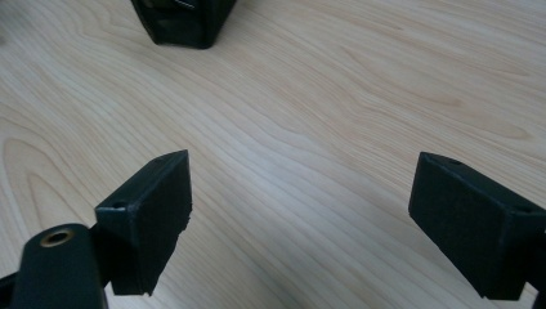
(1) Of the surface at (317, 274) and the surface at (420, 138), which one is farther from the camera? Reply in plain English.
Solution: The more distant is the surface at (420, 138).
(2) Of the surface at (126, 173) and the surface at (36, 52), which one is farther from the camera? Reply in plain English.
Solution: The more distant is the surface at (36, 52).
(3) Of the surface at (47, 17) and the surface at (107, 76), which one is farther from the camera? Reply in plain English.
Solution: The more distant is the surface at (47, 17).
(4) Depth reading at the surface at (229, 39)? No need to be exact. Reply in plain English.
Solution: Looks like 24 cm.
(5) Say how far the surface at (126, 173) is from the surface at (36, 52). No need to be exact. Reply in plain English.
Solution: About 17 cm.
